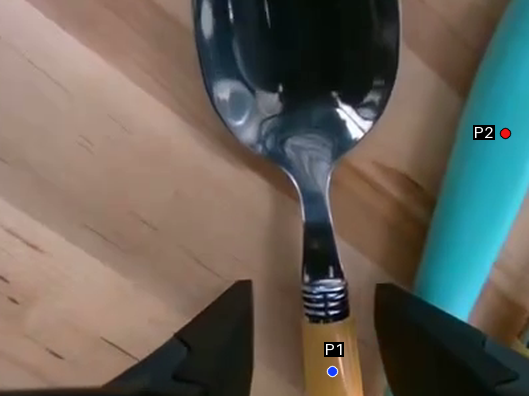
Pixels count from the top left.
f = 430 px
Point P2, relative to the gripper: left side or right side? right
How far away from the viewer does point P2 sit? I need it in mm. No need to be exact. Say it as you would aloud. eighty-three millimetres
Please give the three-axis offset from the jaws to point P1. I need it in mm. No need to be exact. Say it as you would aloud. right one millimetre, down fifteen millimetres and back eleven millimetres
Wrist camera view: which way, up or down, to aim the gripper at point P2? up
